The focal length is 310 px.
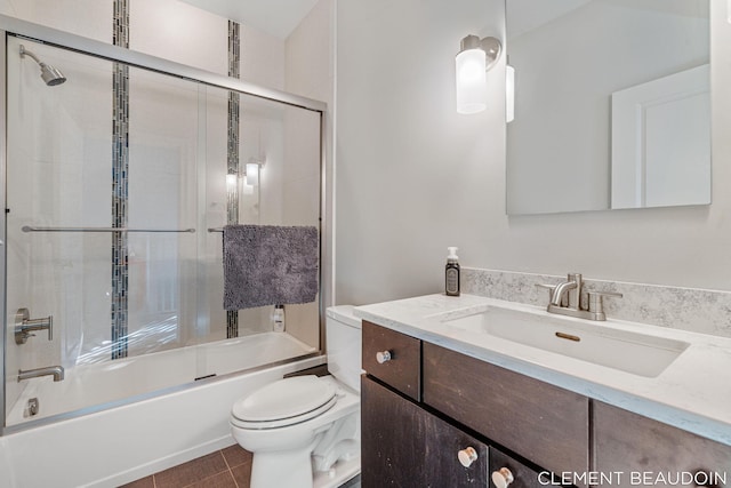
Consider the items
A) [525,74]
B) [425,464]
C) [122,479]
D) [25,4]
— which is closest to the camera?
[425,464]

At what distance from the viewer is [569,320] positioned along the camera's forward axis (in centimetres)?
83

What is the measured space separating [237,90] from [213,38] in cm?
86

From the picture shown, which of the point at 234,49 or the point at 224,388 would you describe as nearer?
the point at 224,388

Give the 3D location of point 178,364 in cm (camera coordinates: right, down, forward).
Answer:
(-112, 72, 189)

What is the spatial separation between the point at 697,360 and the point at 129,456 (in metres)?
2.00

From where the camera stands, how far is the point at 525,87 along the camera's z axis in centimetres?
106

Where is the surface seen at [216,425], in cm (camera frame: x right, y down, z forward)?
(-77, 94, 164)

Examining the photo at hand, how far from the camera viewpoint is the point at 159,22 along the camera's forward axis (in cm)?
208

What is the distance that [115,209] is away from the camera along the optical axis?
73.1 inches

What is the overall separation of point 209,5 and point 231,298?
6.64ft

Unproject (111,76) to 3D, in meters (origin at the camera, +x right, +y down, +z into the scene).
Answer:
(-1.49, -0.98, 1.84)

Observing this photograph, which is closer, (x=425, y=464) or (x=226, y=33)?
(x=425, y=464)

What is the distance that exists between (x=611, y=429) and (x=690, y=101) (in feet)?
2.61

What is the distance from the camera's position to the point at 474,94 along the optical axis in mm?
1114

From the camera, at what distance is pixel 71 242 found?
1.73 meters

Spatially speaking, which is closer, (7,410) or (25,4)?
(7,410)

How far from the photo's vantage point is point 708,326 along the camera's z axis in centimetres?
70

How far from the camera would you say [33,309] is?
4.95 ft

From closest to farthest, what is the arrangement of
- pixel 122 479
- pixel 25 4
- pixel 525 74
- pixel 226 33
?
pixel 525 74 → pixel 122 479 → pixel 25 4 → pixel 226 33

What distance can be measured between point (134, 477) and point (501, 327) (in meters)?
1.73

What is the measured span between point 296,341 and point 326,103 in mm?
1589

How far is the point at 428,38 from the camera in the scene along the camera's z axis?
4.51ft
